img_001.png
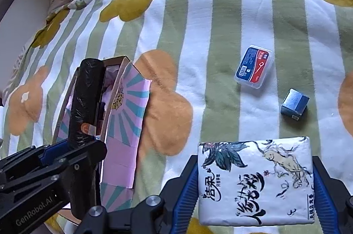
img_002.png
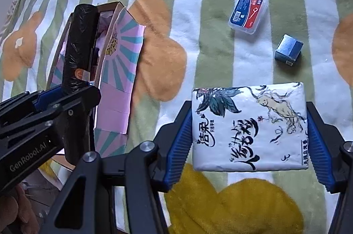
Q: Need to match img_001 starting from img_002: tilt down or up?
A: Up
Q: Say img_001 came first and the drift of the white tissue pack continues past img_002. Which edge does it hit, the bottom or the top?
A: The top
